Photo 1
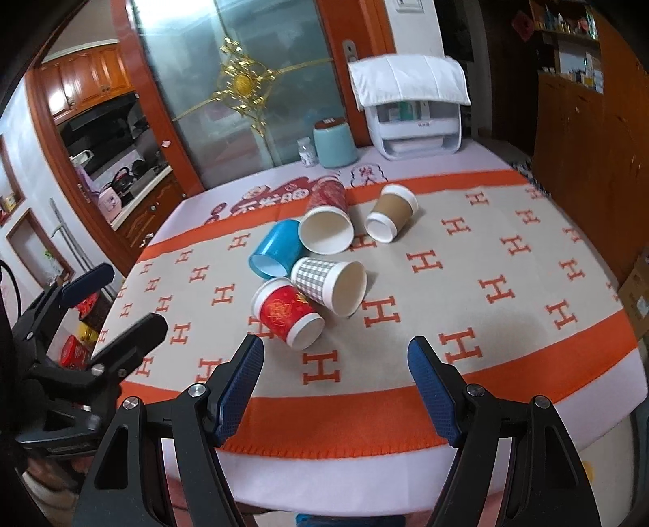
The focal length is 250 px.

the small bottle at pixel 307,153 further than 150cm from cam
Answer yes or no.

No

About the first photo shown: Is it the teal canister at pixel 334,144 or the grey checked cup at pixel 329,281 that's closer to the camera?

The grey checked cup

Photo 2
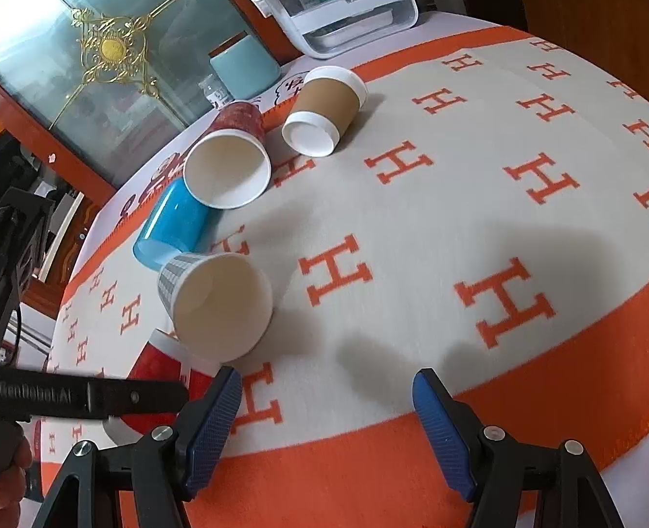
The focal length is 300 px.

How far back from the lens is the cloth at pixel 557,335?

12.7cm

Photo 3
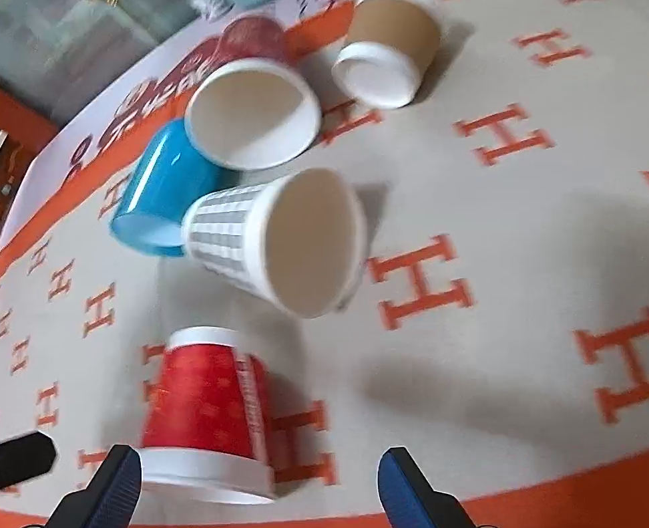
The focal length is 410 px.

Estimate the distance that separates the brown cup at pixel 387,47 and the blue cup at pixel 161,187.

18.4cm

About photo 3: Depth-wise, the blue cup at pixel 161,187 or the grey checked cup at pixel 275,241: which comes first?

The grey checked cup

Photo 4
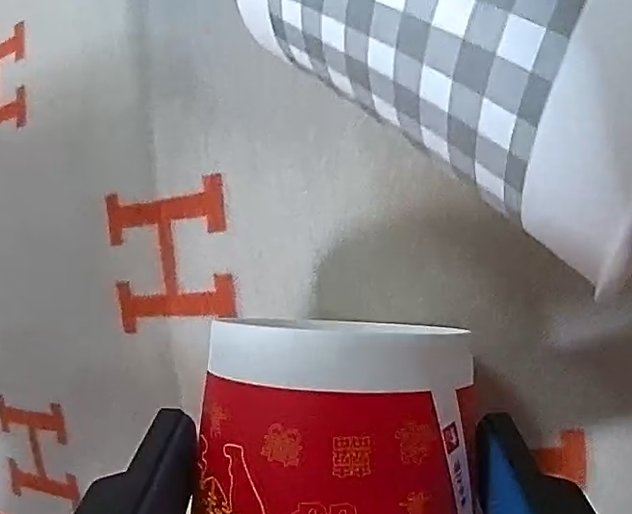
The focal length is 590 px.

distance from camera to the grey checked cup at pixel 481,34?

7.3cm

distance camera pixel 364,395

9.7cm

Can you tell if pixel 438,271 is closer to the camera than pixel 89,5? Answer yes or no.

Yes

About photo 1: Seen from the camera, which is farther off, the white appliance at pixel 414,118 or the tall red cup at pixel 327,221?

The white appliance

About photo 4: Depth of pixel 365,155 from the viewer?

15.0cm

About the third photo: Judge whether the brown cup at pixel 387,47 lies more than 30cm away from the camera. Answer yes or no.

No

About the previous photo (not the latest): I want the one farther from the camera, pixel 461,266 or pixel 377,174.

Pixel 377,174

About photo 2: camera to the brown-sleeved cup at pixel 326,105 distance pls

26.4cm

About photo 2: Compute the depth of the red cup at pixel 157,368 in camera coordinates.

16.5cm

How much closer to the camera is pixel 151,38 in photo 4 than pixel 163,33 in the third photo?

51.8cm

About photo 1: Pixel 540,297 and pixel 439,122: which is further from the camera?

Pixel 439,122

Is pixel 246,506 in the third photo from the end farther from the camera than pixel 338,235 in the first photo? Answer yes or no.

No

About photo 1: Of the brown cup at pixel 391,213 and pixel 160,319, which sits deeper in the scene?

The brown cup at pixel 391,213

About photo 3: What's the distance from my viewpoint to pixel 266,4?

51.5cm

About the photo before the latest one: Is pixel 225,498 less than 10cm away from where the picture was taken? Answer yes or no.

No

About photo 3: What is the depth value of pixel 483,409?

17.1cm

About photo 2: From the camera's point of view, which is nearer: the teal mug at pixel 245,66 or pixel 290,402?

Pixel 290,402

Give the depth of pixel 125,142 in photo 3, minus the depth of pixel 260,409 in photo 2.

30.1cm

